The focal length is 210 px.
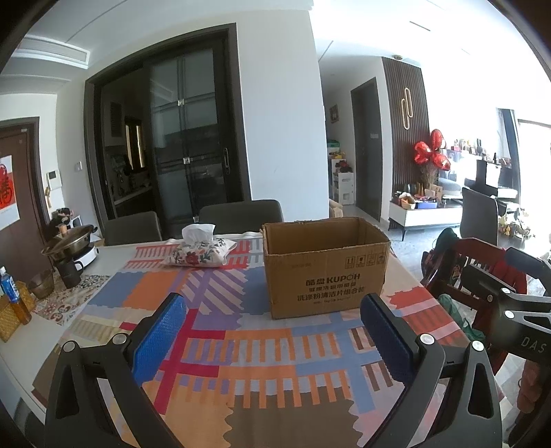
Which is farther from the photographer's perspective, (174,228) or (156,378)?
(174,228)

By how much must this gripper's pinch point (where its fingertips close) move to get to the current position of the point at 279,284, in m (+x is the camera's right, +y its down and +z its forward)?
(0.011, 0.051, 0.227)

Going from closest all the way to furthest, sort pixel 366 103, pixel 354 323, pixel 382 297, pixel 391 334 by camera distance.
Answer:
pixel 391 334 → pixel 354 323 → pixel 382 297 → pixel 366 103

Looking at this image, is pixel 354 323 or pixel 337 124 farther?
pixel 337 124

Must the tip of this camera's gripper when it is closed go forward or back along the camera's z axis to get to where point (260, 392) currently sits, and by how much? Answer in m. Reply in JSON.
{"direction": "forward", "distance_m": 0.117}

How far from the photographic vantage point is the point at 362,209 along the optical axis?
341.4 centimetres

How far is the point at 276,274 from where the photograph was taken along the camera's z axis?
349mm

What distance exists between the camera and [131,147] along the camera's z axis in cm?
284.2

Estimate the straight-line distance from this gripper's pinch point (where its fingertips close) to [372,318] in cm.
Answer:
6.4

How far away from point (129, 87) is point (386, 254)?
3597 mm

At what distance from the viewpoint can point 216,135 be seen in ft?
4.802

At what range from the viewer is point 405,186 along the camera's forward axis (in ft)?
7.298

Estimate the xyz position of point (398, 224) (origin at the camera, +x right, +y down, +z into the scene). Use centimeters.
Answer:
(151.2, -11.8, 223.9)

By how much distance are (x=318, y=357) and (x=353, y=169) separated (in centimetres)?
373.1

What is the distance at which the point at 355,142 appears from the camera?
3182 millimetres

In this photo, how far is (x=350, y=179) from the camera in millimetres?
3503

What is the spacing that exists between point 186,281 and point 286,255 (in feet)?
1.143

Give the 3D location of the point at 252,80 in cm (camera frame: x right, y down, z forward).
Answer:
(-14.4, -109.9, 122.0)

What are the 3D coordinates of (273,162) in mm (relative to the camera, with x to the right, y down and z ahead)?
(6, -514, 1466)

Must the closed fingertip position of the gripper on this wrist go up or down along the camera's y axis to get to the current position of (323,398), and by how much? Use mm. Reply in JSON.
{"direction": "down", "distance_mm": 198}

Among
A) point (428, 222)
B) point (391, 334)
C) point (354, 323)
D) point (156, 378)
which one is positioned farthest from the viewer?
point (428, 222)

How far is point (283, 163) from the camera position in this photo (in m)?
1.471

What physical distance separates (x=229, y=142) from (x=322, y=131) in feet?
2.298

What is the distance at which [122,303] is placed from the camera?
17.46 inches

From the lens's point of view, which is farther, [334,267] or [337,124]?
[337,124]

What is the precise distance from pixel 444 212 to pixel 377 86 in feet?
6.009

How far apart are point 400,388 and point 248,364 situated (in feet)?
0.811
